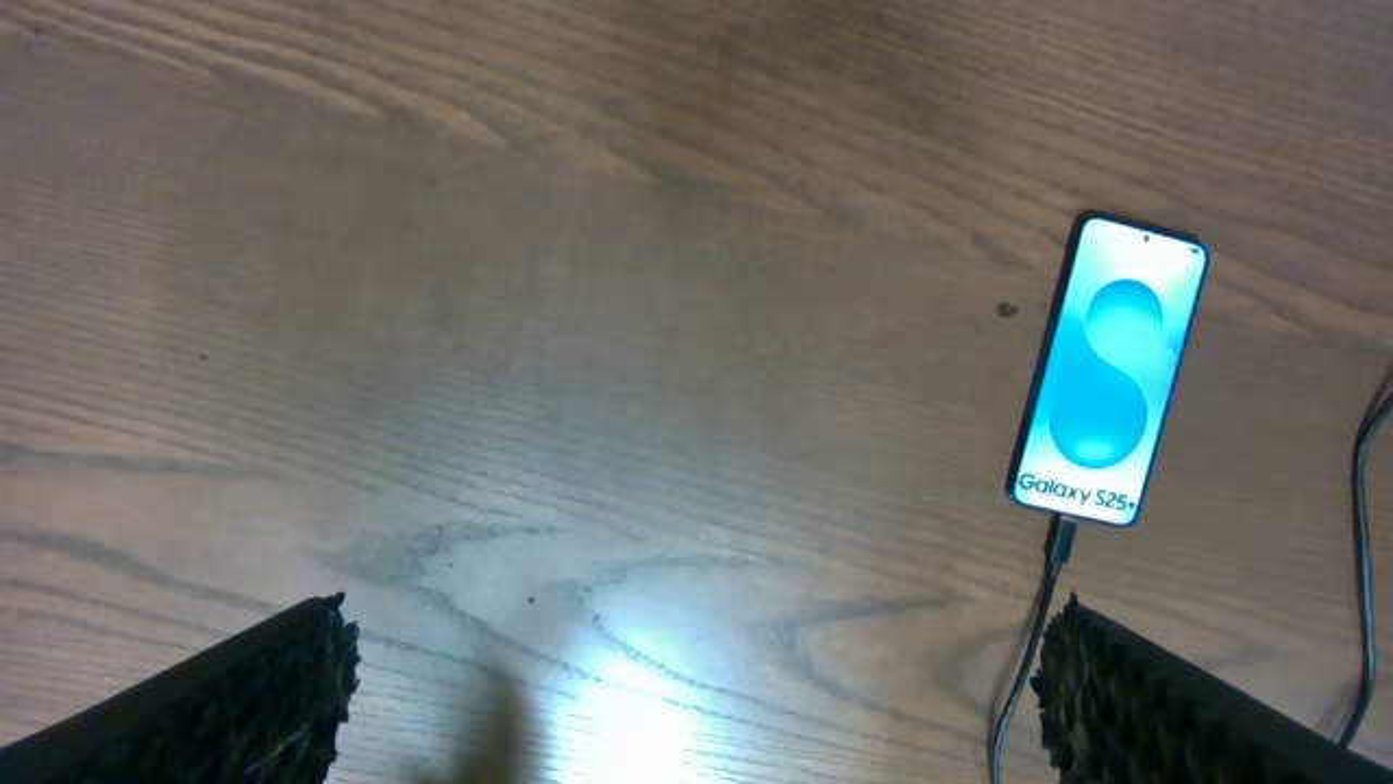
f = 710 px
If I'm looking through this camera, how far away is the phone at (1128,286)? It's about 37.3 centimeters away.
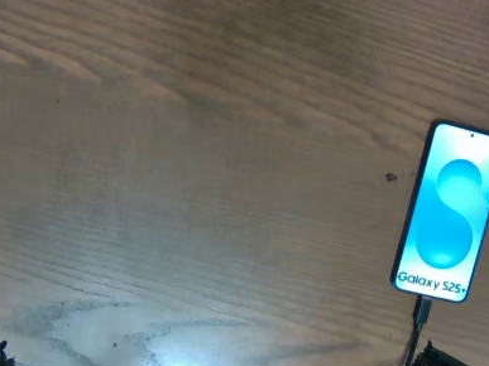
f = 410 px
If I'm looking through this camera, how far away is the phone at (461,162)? It's about 37.3 centimeters away.
